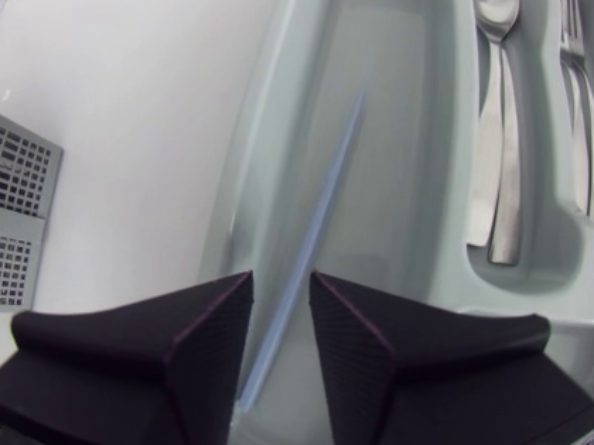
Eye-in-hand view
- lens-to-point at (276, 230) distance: 6.1 inches
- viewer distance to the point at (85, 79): 8.7 inches
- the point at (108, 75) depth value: 8.4 inches
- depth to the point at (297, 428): 5.6 inches
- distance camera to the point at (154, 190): 7.2 inches
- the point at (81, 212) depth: 7.6 inches
